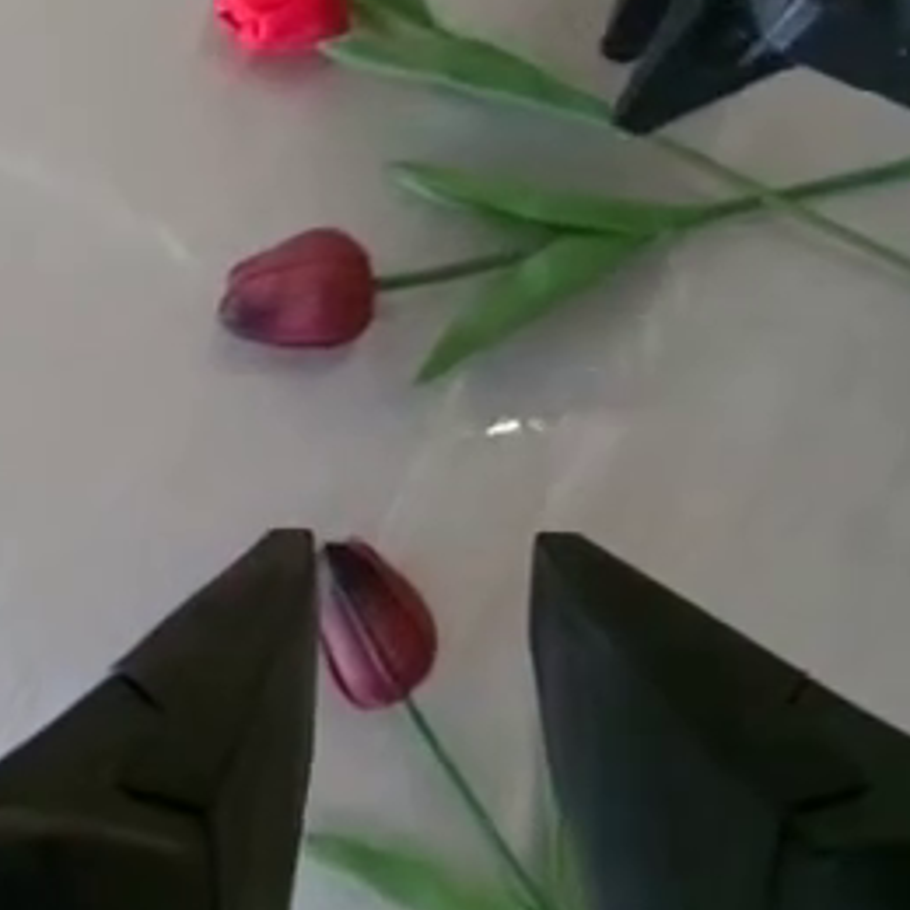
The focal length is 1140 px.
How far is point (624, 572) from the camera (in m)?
0.10
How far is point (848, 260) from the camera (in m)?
0.38
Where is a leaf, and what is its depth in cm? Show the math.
Position in the image: (579, 260)
Edge pixels: (436, 346), (618, 234)
Size in the image = sqrt((618 - 436)^2 + (346 - 234)^2) = 214 px
True size: about 7.1 cm
Distance from the camera = focal length * true size / size in the image = 1140 * 7.1 / 214 = 37.8 cm
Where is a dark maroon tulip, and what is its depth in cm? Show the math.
Position in the image: (376, 624)
Edge pixels: (379, 558), (379, 705)
Size in the image = 705 - 558 = 147 px
True size: about 4.0 cm
Distance from the camera = focal length * true size / size in the image = 1140 * 4.0 / 147 = 31.0 cm
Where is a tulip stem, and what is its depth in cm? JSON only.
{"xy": [470, 799], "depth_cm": 32.1}
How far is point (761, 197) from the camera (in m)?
0.38
